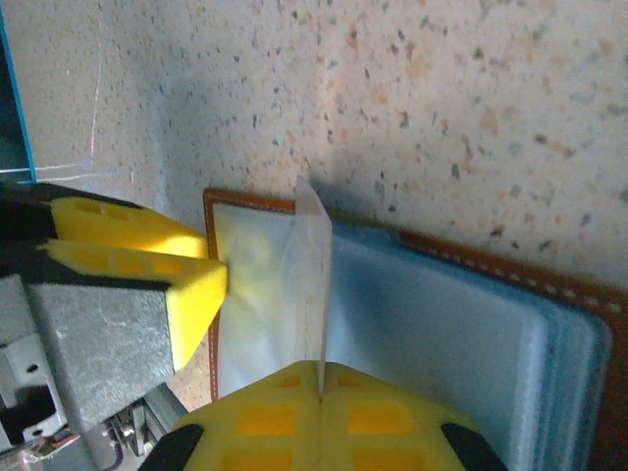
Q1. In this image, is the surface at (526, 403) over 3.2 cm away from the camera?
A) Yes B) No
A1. A) Yes

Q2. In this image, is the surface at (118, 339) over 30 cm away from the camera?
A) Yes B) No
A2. B) No

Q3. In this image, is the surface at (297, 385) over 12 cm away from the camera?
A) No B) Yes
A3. A) No

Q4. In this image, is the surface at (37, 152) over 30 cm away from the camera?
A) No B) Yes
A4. B) Yes

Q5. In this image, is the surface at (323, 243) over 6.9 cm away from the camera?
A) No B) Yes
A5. B) Yes

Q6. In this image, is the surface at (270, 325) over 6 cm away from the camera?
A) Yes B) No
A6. A) Yes

